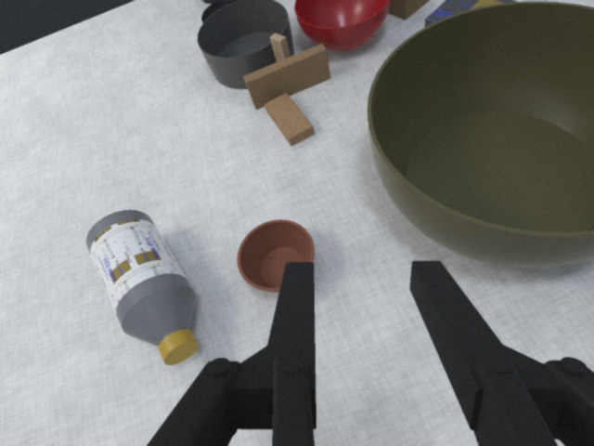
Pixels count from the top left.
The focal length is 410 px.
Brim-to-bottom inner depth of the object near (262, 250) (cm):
2.9
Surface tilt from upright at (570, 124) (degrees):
39
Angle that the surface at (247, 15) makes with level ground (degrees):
88
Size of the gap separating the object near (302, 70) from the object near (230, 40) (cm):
2.4
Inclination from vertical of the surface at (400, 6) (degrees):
0
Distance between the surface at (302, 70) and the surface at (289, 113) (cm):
6.0
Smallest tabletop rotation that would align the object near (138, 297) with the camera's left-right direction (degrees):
55
